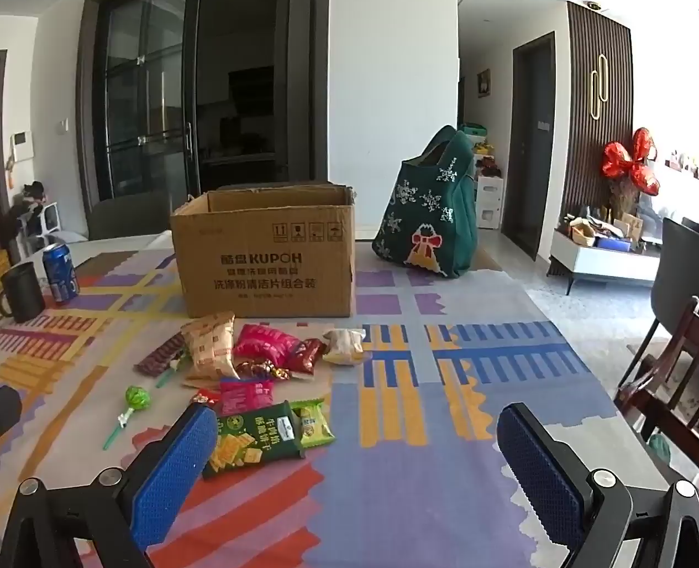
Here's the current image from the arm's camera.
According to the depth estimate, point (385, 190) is 61.7 inches from the camera.
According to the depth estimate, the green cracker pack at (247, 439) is 9.4 inches from the camera.
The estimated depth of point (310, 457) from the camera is 9.7 inches.
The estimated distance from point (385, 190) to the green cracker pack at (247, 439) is 57.7 inches.
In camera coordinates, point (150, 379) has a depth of 12.7 inches.
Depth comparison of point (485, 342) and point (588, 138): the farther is point (588, 138).
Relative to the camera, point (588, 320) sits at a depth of 70.2 inches.
